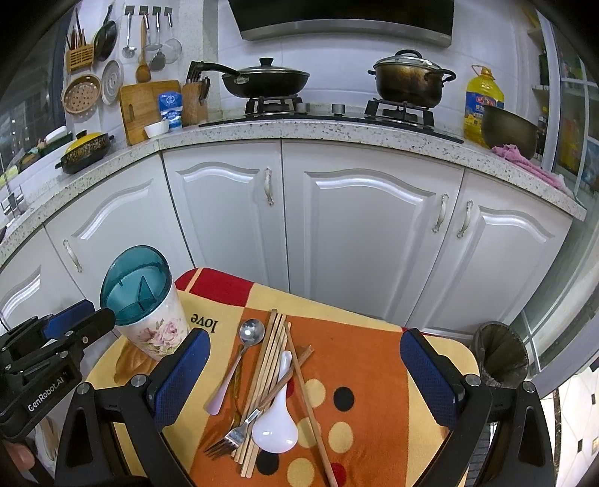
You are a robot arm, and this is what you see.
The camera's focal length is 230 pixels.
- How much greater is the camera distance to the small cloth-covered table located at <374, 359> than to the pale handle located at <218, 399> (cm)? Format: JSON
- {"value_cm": 5}
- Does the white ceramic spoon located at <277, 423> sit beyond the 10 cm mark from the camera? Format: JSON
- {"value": true}
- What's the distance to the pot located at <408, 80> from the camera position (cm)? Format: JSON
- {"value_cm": 45}
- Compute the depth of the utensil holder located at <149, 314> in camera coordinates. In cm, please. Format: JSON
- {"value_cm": 23}
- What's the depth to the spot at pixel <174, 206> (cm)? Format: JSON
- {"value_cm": 76}
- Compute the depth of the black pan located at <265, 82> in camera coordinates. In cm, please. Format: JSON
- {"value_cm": 56}
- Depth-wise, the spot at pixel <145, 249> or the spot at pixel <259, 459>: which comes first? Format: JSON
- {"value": "spot at pixel <259, 459>"}
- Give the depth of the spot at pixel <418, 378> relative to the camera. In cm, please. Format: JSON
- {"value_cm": 8}
